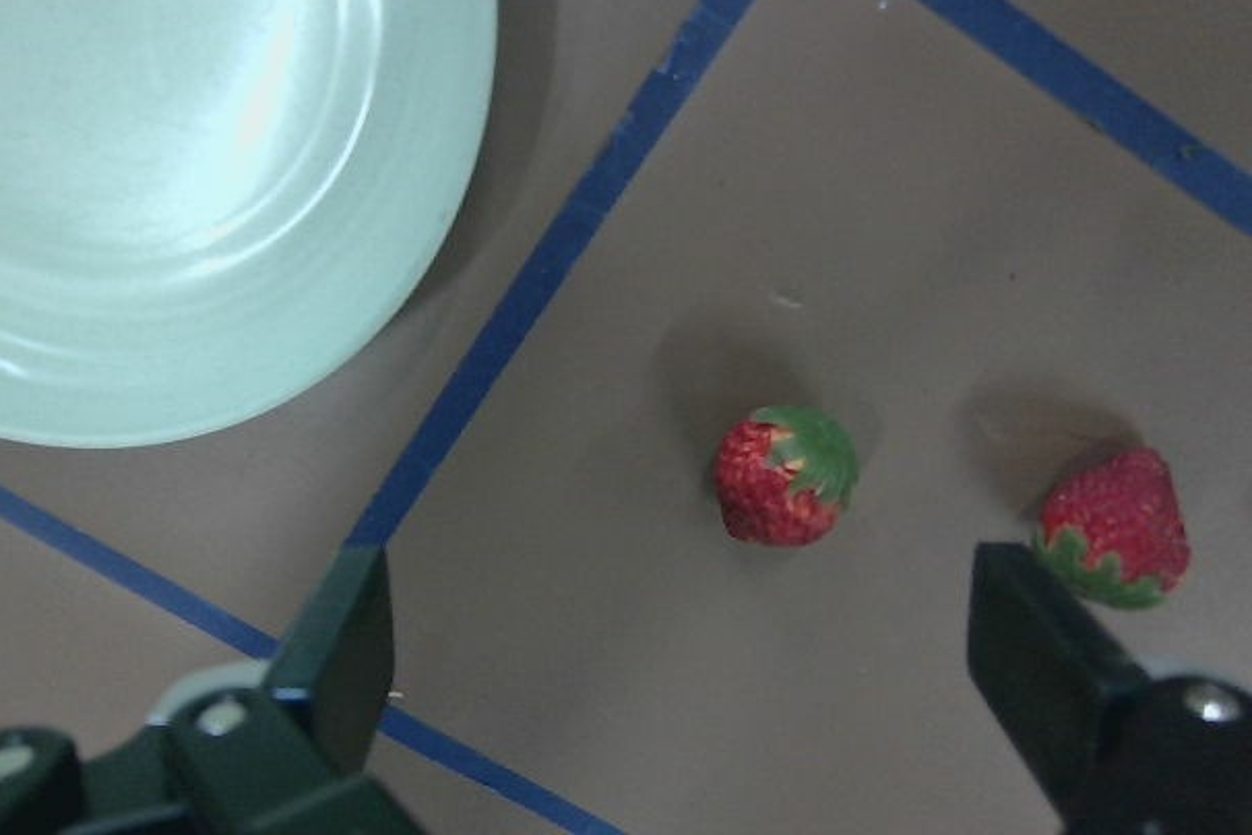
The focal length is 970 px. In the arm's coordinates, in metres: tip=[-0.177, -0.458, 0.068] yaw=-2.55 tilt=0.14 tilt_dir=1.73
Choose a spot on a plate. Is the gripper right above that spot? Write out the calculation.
Plate: at (211, 71)
Where the gripper would land: (680, 388)
Gap right in the picture: about -0.102 m
Gap up in the picture: about 0.076 m
Picture right, in the arm's axes = (cos(yaw), sin(yaw)) = (cos(-2.55), sin(-2.55)) = (-0.830, -0.558)
Picture up, in the arm's axes = (-sin(yaw), cos(yaw)) = (0.558, -0.830)
Move = gap right * picture right + gap up * picture up = -0.102 * (-0.830, -0.558) + 0.076 * (0.558, -0.830) = (0.127, -0.006) m
Target = tip + move = (-0.177, -0.458) + (0.127, -0.006) = (-0.050, -0.464) m
Distance to move = sqrt(0.127^2 + (-0.006)^2) = 0.127 m
Lined up (within 0.02 m)? 0.127 >= 0.02, so no
